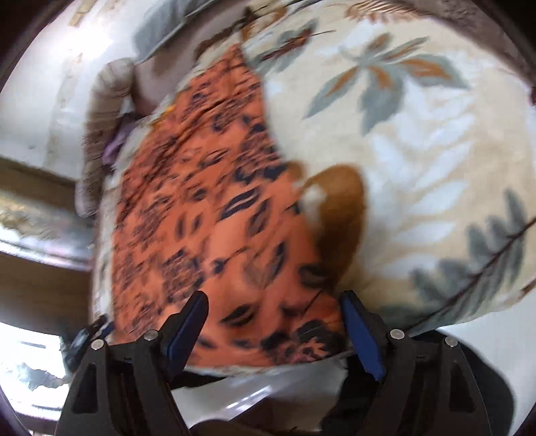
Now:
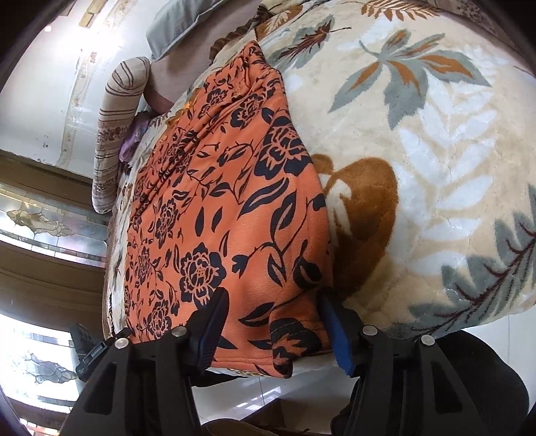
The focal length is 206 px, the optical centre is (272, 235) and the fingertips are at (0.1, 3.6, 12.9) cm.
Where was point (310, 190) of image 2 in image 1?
[284, 197]
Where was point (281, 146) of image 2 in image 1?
[258, 153]
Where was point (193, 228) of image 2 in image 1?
[175, 233]
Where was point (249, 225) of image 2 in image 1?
[227, 231]
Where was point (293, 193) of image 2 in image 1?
[269, 199]
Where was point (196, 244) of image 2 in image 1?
[178, 248]
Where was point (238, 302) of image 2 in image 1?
[218, 304]
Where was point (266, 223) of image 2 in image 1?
[243, 228]
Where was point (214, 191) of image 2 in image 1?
[194, 196]
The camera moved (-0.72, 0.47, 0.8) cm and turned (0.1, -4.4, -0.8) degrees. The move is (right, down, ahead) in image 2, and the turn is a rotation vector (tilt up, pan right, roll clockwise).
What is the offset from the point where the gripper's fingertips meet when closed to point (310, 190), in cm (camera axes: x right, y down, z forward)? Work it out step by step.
Same point in image 1: (284, 197)
Lens distortion: small
Corrected for the turn = (284, 197) rotated by (-0.1, 4.4, 0.8) degrees = (301, 197)
Parallax in x = 301 - 310 = -9 px, too small to triangulate
Depth by eye ~ 14.4 cm
Right of the camera ~ 2.8 cm
Down from the camera ~ -3.2 cm
Offset = (right, down, depth) - fingertips = (2.8, -3.2, 14.4) - (0.1, 3.6, 12.9) = (2.7, -6.8, 1.5) cm
Would the fingertips close on that exact spot? no
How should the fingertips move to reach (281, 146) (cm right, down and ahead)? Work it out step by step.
Same point in image 1: (258, 153)
Lens distortion: small
Corrected for the turn = (258, 153) rotated by (-0.1, 4.4, 0.8) degrees = (275, 154)
Parallax in y = 154 - 146 = 8 px, too small to triangulate
Depth by eye ~ 17.3 cm
Right of the camera ~ 0.9 cm
Down from the camera ~ -8.0 cm
Offset = (right, down, depth) - fingertips = (0.9, -8.0, 17.3) - (0.1, 3.6, 12.9) = (0.8, -11.6, 4.4) cm
Would the fingertips close on that exact spot? no
